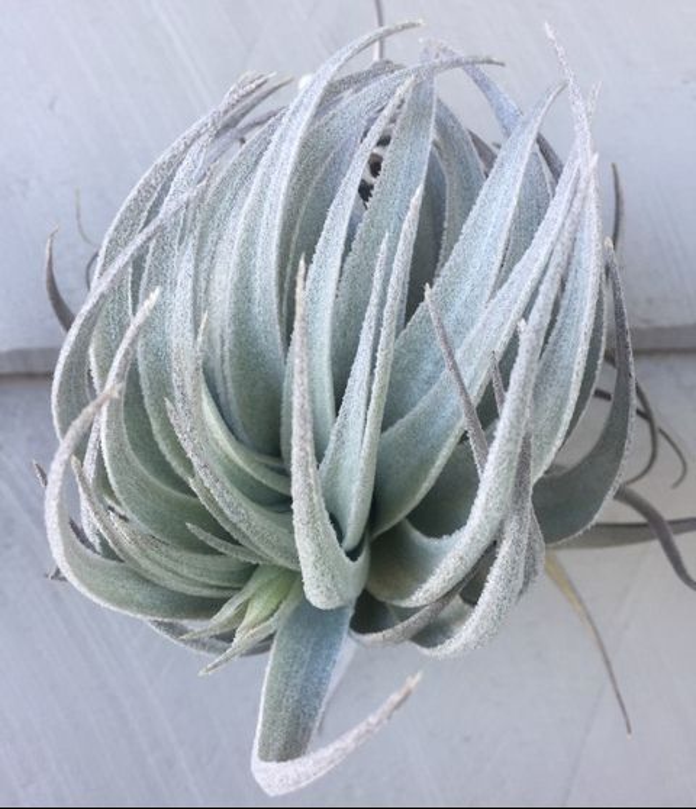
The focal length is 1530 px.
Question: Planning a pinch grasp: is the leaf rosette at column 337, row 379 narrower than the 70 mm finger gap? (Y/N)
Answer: N

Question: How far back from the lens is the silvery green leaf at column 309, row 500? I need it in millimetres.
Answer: roughly 265 mm

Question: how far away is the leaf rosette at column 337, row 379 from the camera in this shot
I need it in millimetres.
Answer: roughly 303 mm

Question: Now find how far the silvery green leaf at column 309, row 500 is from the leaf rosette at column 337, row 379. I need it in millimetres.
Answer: roughly 44 mm

